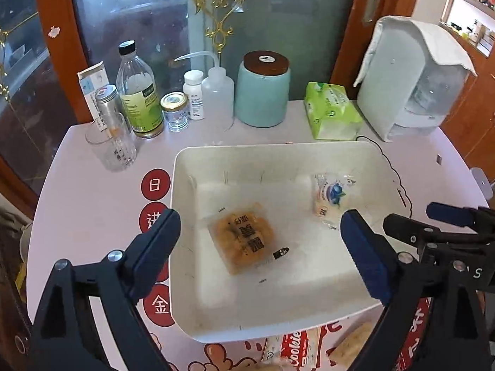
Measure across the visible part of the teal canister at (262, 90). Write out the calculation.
True span ~ 15.9 cm
Endpoints: (259, 127), (266, 50)
Span in the image = sqrt((266 - 259)**2 + (127 - 50)**2) = 77 px
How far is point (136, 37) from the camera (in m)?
0.341
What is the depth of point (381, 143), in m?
0.466
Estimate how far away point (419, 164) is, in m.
0.435
